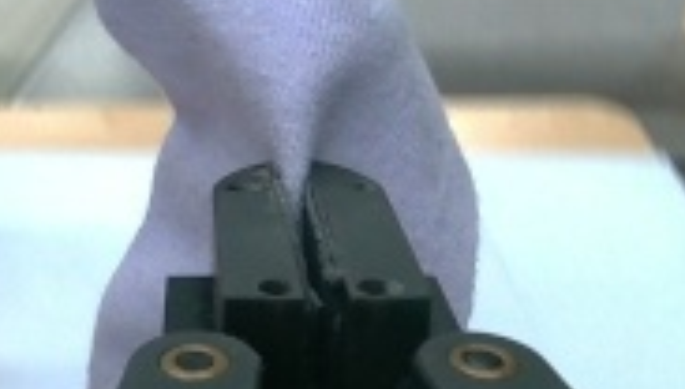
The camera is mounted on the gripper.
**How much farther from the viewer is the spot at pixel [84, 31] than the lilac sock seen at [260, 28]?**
Looks like 188.1cm.

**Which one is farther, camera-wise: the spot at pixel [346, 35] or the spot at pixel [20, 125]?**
That would be the spot at pixel [20, 125].

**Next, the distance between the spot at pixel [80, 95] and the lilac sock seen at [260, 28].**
They're about 172.2cm apart.

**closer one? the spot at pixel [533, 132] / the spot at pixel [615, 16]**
The spot at pixel [533, 132] is nearer the lens.

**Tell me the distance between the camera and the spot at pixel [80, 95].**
172.4cm from the camera.

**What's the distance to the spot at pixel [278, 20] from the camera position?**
Looks like 11.0cm.

